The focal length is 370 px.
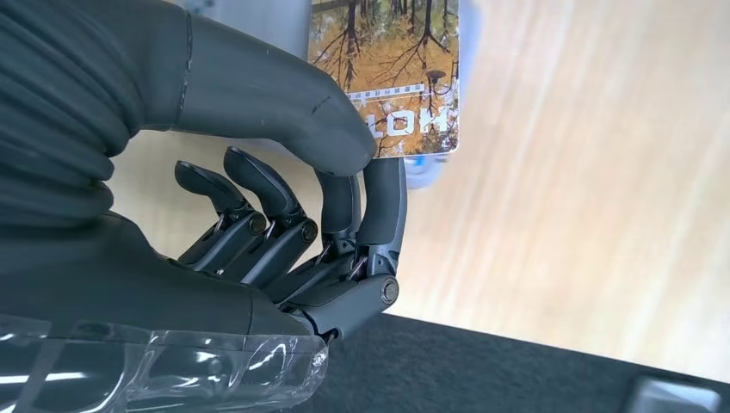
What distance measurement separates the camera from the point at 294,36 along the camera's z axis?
0.160m

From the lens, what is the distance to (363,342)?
0.947 m

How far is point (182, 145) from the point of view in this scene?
0.613 ft

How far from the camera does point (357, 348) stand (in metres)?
0.947

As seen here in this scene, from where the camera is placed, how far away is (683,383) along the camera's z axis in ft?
3.483

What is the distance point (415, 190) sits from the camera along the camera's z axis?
0.656ft
